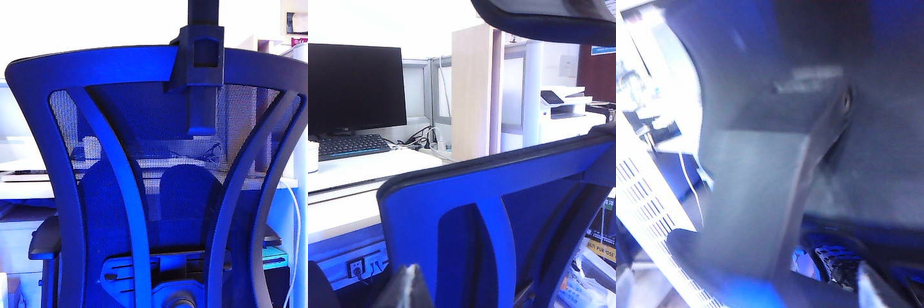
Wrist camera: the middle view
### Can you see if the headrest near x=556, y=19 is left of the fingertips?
Nope

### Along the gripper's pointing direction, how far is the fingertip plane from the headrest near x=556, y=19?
25.9 cm

